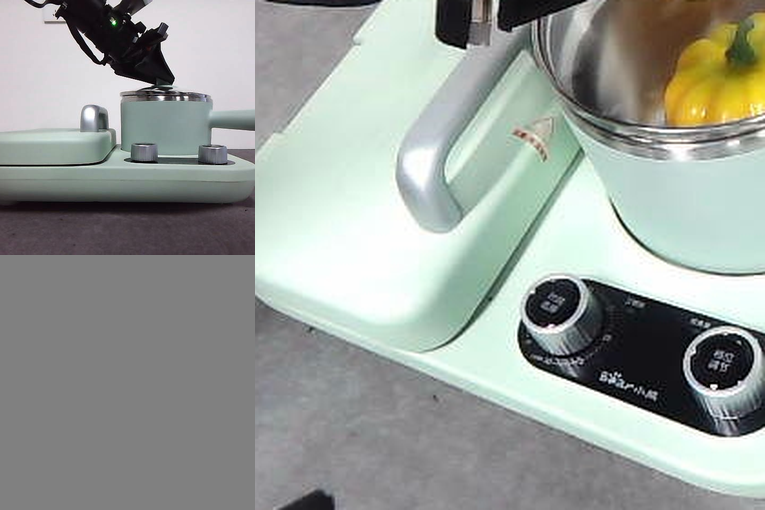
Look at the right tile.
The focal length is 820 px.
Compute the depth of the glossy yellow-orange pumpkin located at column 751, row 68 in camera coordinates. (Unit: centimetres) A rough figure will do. Somewhere near 36 centimetres.
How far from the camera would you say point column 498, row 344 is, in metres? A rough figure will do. Maybe 0.39 metres.
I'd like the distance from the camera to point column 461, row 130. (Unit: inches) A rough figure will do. About 16 inches.
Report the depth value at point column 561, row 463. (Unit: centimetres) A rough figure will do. Around 40 centimetres.
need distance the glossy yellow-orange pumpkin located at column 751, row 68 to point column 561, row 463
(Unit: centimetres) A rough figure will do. Just about 21 centimetres.
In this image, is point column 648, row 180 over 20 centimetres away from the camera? yes
